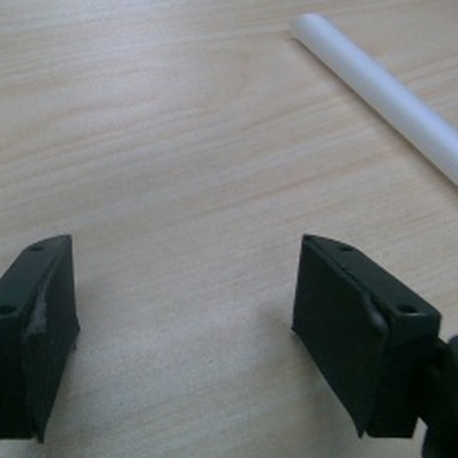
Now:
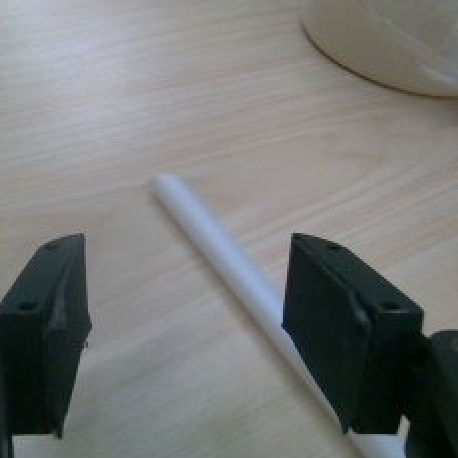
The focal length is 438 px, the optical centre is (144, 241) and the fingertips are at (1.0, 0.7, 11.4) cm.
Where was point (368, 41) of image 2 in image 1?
out of view
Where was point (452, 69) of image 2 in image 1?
out of view
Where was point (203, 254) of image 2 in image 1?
[353, 90]
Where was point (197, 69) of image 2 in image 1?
out of view
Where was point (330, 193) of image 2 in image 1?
out of view
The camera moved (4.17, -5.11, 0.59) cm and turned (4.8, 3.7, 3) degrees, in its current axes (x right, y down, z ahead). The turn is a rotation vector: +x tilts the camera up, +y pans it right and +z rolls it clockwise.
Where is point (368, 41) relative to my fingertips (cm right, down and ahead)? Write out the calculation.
Match in image 1: out of view, so can't triangulate
Depth ≈ 23.2 cm
Right of the camera ≈ 12.0 cm
Down from the camera ≈ -10.7 cm
Offset = (right, down, depth) - fingertips = (12.0, -10.7, 23.2) - (1.0, 0.7, 11.4) = (11.0, -11.4, 11.8) cm
Would closing now pinch that exact spot? no
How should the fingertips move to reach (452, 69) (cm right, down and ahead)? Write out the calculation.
Match in image 1: out of view, so can't triangulate
Depth ≈ 22.4 cm
Right of the camera ≈ 16.0 cm
Down from the camera ≈ -8.9 cm
Offset = (right, down, depth) - fingertips = (16.0, -8.9, 22.4) - (1.0, 0.7, 11.4) = (15.0, -9.6, 11.0) cm
Would closing now pinch that exact spot? no
